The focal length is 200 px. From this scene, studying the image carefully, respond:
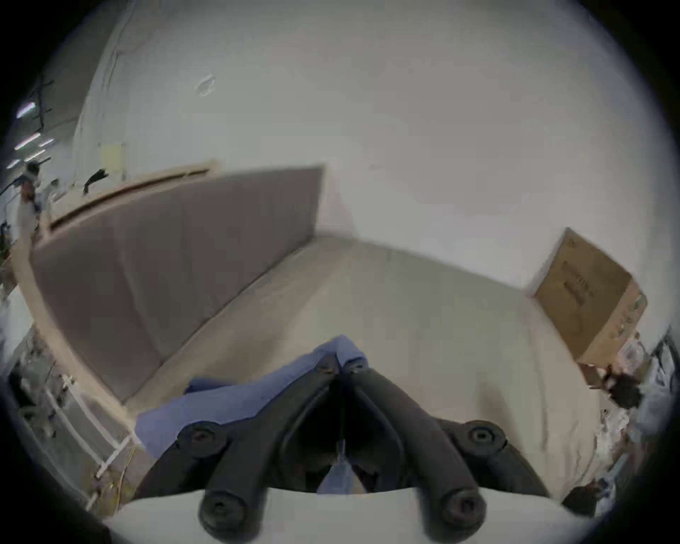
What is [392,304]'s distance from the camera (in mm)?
659

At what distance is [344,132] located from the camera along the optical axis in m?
0.873

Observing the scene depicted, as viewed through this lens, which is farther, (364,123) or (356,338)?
(364,123)

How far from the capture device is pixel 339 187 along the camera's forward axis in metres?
1.023

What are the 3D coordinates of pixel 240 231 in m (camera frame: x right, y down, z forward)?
(-0.274, -0.114, 0.505)

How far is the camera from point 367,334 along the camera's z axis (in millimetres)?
531

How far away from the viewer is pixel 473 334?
572 millimetres

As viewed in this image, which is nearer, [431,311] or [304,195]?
[431,311]

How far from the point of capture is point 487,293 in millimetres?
829

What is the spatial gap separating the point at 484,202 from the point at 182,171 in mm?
1783

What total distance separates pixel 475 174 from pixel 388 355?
0.934 metres

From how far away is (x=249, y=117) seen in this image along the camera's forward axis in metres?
0.926

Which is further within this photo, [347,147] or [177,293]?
[347,147]

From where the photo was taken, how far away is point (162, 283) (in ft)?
0.999

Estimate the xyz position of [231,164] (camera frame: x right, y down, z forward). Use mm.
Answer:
(-740, -742, 1117)

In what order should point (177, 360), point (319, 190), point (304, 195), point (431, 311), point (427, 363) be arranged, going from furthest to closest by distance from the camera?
point (319, 190) → point (304, 195) → point (431, 311) → point (427, 363) → point (177, 360)

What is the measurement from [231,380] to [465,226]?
1.155 meters

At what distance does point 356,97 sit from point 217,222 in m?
0.918

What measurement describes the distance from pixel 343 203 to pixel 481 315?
867 mm

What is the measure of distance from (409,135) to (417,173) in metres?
0.193

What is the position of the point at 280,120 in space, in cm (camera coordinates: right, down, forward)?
(-34.4, -87.5, 90.8)

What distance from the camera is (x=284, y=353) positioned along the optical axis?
0.436m

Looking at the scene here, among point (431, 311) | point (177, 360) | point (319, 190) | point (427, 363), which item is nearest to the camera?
point (177, 360)
